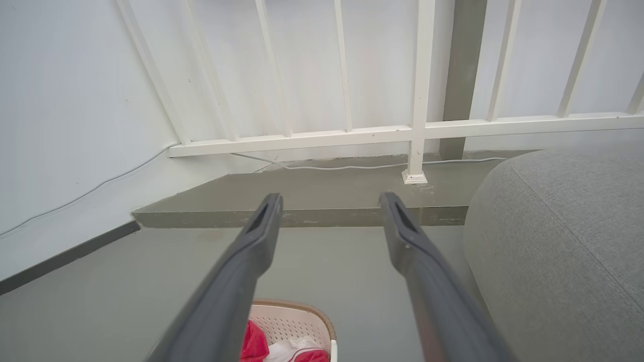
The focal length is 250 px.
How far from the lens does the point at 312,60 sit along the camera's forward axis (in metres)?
0.875

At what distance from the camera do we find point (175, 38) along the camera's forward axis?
0.766 metres

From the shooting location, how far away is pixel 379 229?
73.5 cm

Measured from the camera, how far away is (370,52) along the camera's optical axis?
0.834 metres

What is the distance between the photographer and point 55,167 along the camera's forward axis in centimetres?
70.6

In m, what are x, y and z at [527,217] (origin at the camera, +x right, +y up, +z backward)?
(0.278, -0.051, -0.325)

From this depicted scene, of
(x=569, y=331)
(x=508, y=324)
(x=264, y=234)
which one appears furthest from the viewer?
(x=508, y=324)

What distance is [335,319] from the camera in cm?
52.9

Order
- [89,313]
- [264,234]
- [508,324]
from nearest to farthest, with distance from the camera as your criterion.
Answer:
1. [264,234]
2. [508,324]
3. [89,313]

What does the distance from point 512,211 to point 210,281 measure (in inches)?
16.50

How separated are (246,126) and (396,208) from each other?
1.007m

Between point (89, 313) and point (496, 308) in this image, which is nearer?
point (496, 308)

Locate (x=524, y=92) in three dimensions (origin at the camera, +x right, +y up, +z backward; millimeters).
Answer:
(665, 286, -786)

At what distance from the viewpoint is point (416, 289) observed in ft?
0.236

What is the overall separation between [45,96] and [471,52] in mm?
1235

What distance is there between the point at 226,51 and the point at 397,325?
0.973 metres

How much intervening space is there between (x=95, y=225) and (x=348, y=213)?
0.868m

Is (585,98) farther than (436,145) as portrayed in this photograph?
No

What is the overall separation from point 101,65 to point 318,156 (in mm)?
756

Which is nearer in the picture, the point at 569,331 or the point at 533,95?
the point at 569,331

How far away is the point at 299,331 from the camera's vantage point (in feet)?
1.505

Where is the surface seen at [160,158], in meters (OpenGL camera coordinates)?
(-0.572, 0.076, -0.870)

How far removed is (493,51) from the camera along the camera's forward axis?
2.427 feet
